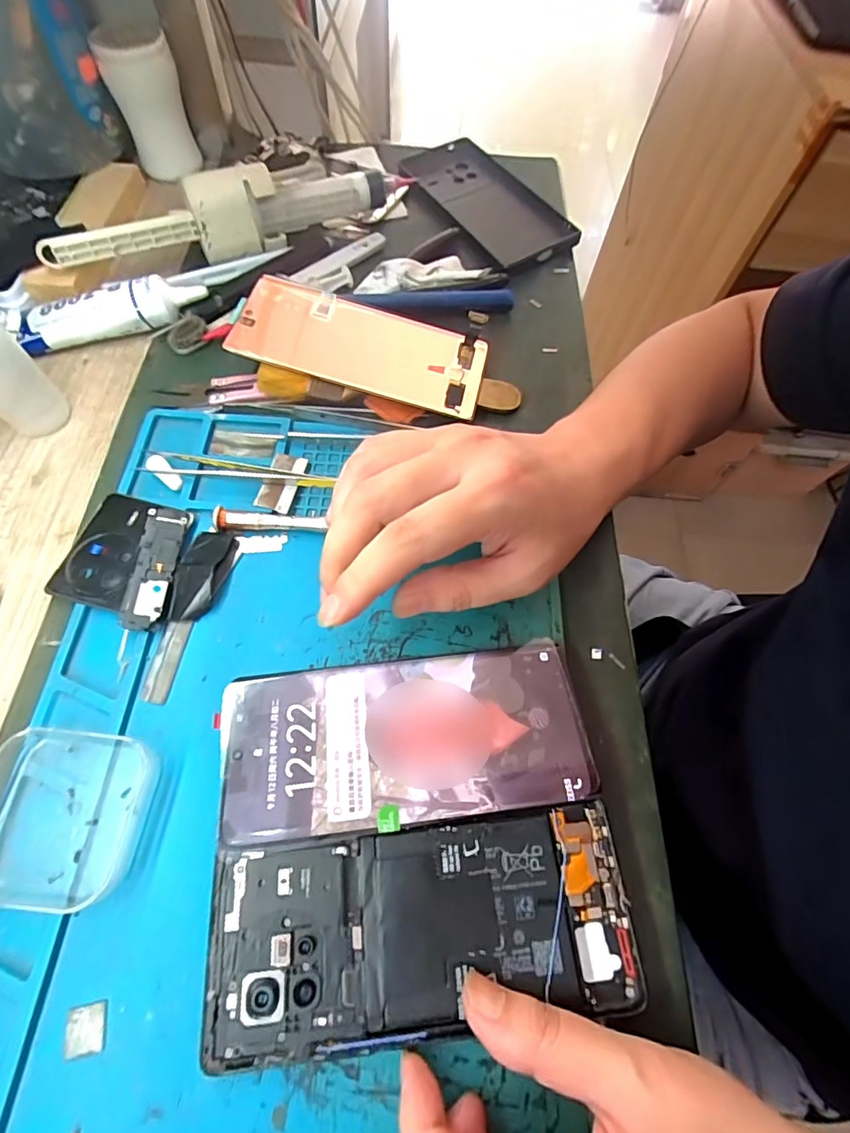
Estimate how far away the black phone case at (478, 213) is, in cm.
41.0
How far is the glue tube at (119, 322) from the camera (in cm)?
32.3
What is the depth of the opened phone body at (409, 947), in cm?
19.3
